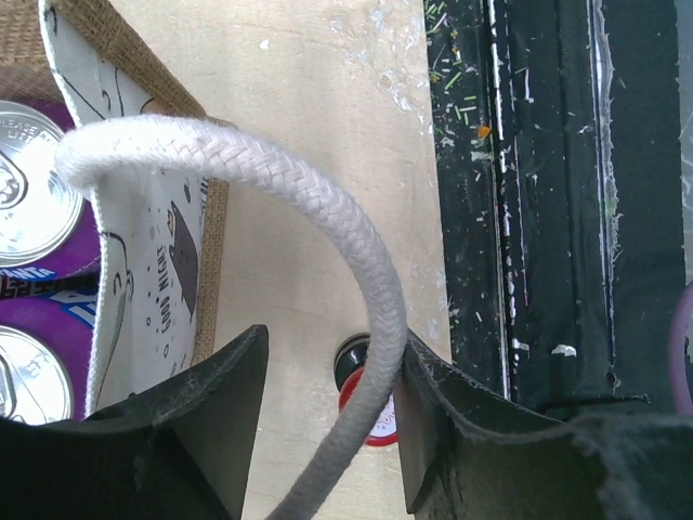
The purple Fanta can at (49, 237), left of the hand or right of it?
left
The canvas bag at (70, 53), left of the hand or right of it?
left
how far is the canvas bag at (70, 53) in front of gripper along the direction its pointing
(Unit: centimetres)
2.6 centimetres
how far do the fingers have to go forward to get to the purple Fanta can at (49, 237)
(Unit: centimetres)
1.8 centimetres
